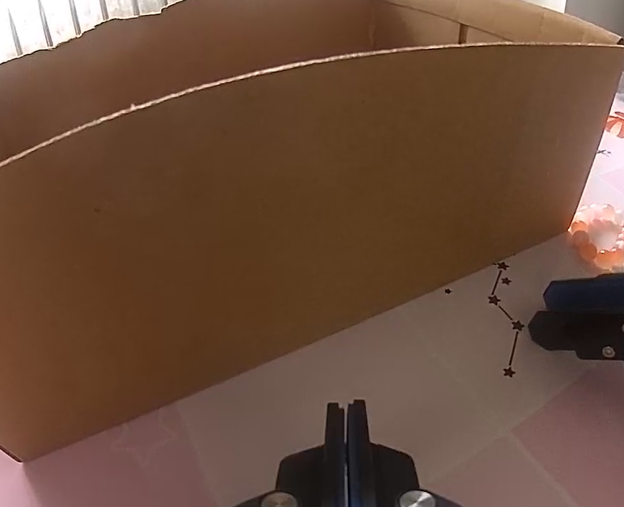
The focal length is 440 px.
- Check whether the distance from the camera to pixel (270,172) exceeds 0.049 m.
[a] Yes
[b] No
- [a]
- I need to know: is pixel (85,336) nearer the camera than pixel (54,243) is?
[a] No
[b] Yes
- [a]
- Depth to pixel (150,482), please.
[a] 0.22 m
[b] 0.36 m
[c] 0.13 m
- [c]
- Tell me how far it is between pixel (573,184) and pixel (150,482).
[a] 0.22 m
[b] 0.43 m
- [a]
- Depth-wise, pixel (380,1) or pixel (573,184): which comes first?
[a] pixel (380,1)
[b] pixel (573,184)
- [b]
